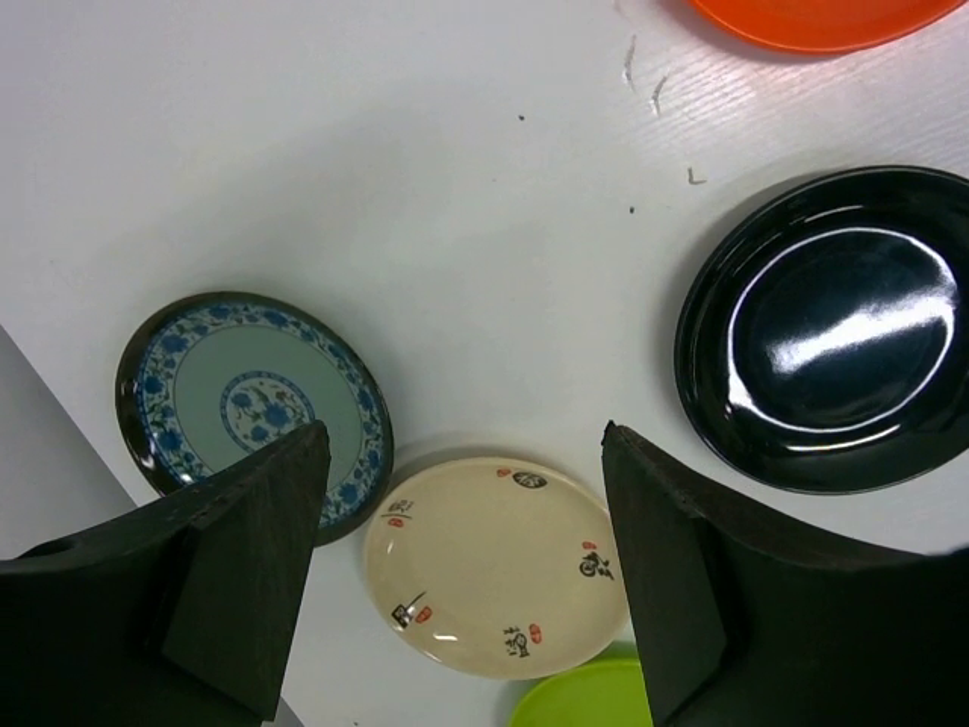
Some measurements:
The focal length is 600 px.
> What's the horizontal offset of the teal plate near (223, 371) from the tool tip in this view? Use cm. No need to be exact.
Left: 13cm.
> How far should you strafe to line up with the orange plate near (803, 26)? Use cm. No need to be exact.
Right: 13cm.
> Gripper needs to go left or right to reach the glossy black plate near (822, 355)?
Right.
> Under 33cm from my fingertips to the beige plate near (492, 564)? (Y/N)
Y.
> What advance is still needed to bring the fingertips level with the glossy black plate near (822, 355)? Use cm. No need to be exact.
10cm.
> How far ahead of your fingertips is the teal plate near (223, 371), counting only the way the gripper faces? Use cm. No need to be exact.
12cm.
